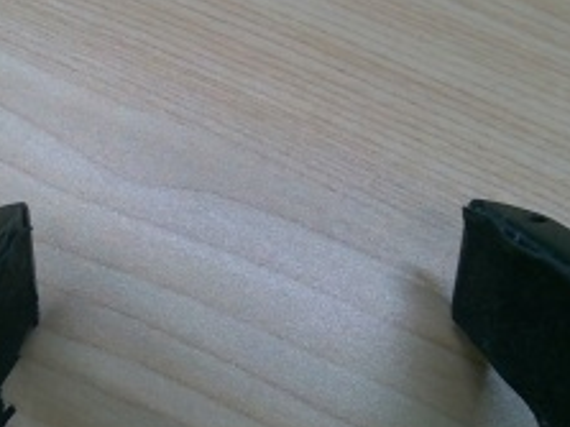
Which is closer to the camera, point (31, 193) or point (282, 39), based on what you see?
point (31, 193)

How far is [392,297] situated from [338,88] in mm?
51

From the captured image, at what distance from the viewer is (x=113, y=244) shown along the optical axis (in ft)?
0.349

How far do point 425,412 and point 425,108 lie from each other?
67 mm

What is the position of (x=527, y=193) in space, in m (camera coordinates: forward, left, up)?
(0.126, -0.050, 0.004)

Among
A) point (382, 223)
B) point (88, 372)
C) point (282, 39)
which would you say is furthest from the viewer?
point (282, 39)

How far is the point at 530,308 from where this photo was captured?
79mm

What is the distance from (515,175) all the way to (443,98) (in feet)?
0.077

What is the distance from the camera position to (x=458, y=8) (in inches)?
5.88

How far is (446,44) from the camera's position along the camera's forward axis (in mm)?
143

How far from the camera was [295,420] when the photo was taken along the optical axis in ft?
0.318

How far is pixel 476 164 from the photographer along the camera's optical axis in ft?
0.417

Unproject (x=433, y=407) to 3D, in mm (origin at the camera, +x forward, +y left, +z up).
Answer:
(102, -25, -33)

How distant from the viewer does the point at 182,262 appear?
0.107 m

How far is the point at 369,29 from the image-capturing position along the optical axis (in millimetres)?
142

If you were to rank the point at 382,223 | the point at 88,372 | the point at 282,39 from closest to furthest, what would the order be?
the point at 88,372
the point at 382,223
the point at 282,39

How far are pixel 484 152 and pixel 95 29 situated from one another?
95mm

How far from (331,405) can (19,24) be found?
0.113m

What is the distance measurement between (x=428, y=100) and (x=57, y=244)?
0.290ft

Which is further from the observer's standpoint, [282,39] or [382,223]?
[282,39]

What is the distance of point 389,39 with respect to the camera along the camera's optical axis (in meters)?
0.142

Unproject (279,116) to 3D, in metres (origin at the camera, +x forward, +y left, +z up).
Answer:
(0.126, 0.002, 0.022)

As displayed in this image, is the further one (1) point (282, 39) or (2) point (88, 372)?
(1) point (282, 39)
